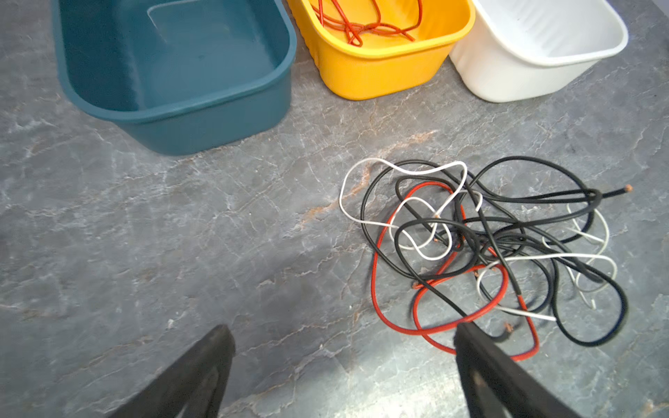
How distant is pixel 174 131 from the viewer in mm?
176

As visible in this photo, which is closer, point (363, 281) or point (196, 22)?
point (363, 281)

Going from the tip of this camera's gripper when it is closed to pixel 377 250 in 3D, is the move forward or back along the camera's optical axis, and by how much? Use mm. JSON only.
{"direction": "forward", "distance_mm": 107}

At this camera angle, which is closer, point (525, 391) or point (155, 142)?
point (525, 391)

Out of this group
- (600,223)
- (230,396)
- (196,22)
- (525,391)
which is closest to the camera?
(525,391)

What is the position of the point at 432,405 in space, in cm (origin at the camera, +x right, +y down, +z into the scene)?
(6.8, 13.7, 17.2)

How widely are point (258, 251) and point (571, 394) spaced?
270mm

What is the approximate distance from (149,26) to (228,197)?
0.718 ft

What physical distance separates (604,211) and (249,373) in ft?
1.20

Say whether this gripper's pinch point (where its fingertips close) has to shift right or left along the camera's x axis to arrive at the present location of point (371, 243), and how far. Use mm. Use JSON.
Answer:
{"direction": "right", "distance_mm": 29}

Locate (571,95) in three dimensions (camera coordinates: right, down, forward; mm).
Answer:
(296, -131, 300)

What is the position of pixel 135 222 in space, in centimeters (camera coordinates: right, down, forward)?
(-16.8, 1.3, 19.4)

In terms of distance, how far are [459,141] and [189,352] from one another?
10.90 inches

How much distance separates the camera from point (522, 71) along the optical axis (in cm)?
22.8

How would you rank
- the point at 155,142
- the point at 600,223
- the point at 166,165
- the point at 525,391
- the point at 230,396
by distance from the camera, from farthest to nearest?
the point at 600,223, the point at 166,165, the point at 155,142, the point at 230,396, the point at 525,391

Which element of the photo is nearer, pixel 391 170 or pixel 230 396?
pixel 230 396

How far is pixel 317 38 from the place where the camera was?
0.702 feet

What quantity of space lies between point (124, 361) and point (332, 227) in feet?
0.56

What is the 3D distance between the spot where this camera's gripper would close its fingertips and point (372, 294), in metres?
0.10

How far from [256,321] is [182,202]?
0.375ft

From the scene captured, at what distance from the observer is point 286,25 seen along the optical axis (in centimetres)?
19.2

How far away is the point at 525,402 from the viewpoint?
0.06m

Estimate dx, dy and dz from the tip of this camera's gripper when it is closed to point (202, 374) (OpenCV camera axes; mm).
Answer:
(-43, 0, -18)

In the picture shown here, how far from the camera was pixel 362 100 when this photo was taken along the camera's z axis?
0.26 metres

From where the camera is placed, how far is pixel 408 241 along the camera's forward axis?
0.21 meters

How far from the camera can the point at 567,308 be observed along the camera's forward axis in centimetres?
20.7

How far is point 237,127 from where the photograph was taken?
0.20 meters
